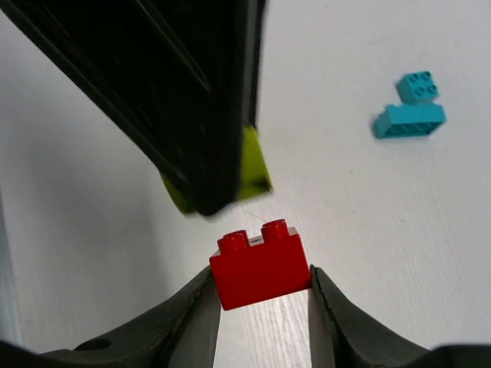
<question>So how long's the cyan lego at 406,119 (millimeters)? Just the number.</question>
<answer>70</answer>
